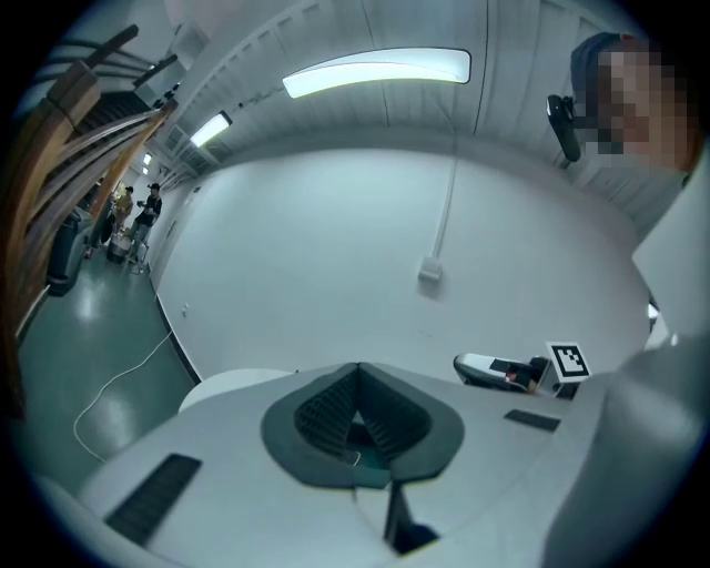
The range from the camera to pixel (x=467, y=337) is fifty-eight centimetres.
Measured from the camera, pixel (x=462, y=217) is seventy-two centimetres away.
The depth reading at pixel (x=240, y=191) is one hundred thirty-nine centimetres.
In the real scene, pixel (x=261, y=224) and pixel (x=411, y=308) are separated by one hundred fourteen centimetres, point to point.
